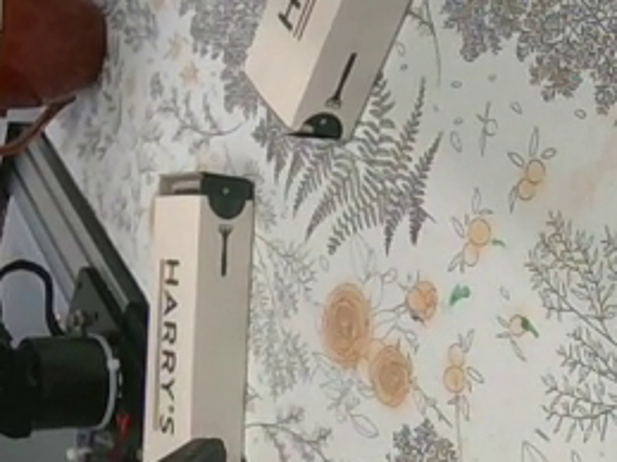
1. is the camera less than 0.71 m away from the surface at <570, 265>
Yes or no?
yes
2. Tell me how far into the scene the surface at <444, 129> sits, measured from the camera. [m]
around 0.395 m
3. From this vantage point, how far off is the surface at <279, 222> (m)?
around 0.501 m
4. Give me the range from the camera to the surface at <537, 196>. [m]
around 0.348 m
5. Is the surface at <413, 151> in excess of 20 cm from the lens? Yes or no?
yes
